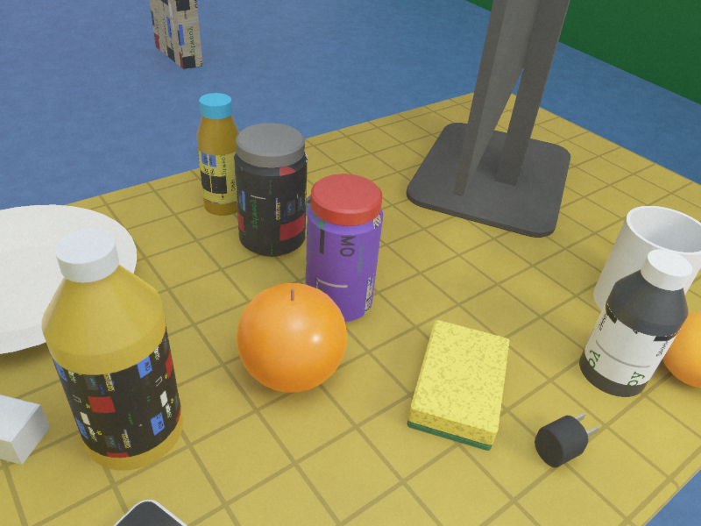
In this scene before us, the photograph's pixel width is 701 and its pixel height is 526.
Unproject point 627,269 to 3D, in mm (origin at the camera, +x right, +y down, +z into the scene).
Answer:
(240, 6, 510)

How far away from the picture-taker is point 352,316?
50.4 cm

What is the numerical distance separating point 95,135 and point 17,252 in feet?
6.363

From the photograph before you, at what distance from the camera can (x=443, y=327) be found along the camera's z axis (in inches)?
18.99

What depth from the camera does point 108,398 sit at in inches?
13.58

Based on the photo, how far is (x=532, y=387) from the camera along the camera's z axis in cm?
47.2

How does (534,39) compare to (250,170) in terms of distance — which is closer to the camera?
(250,170)

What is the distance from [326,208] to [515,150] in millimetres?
319

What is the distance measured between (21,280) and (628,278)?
505 millimetres

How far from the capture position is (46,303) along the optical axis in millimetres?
501

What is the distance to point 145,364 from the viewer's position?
1.131 feet

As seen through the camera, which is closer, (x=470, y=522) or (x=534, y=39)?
(x=470, y=522)

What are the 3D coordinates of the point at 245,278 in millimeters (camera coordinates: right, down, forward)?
(-98, 14, 550)

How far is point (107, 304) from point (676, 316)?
0.378 meters

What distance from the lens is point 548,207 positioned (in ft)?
2.175

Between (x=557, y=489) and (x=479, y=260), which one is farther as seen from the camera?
(x=479, y=260)

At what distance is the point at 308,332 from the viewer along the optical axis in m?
0.408

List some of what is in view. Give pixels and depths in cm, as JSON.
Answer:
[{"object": "bottle", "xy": [217, 153], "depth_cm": 57.8}, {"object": "jar", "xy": [271, 188], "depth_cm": 52.1}, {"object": "sponge", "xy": [461, 386], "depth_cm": 43.6}]
